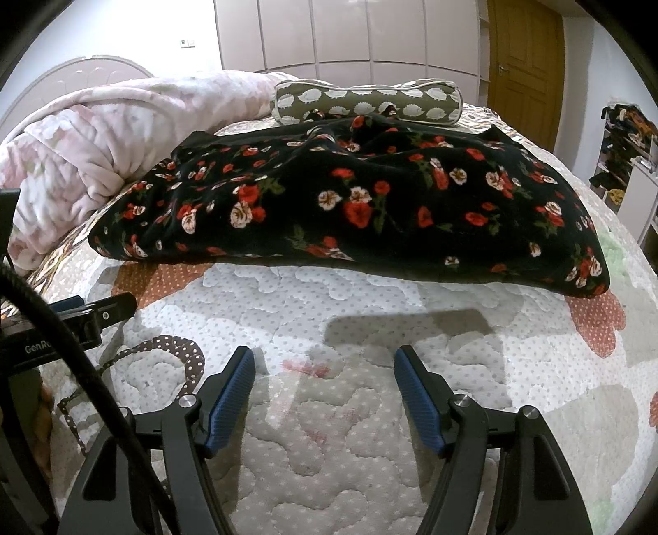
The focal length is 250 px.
How much distance separates the camera from the brown dotted strap at (180, 350) in m?
=> 0.127
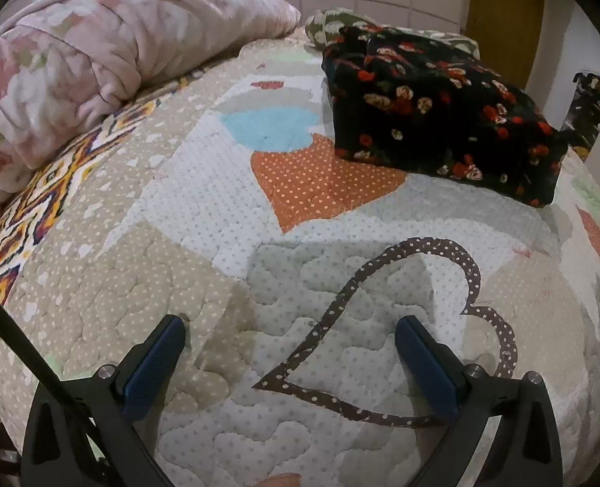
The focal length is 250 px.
How much distance separates the camera from point (301, 146) in m?
=> 0.187
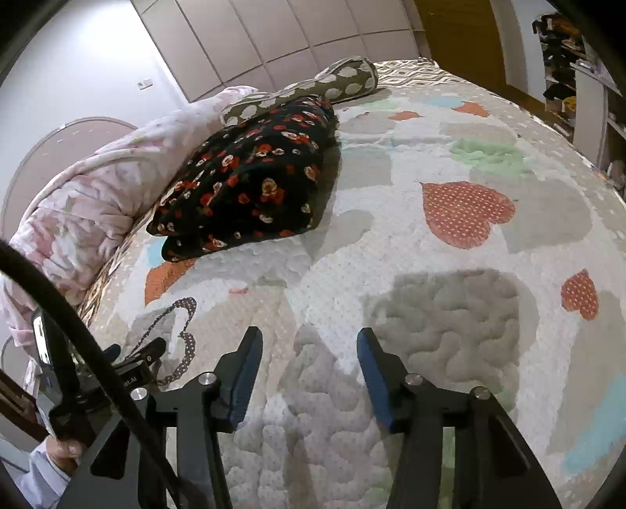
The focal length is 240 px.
How much distance separates the camera from point (390, 243) in m?
=> 0.185
